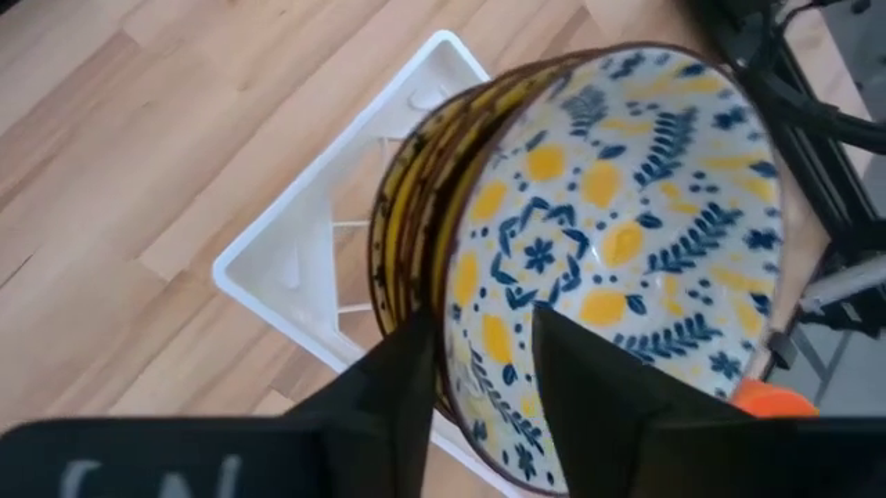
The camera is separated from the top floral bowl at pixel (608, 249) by 15.4 centimetres.
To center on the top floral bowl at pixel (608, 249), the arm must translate right.
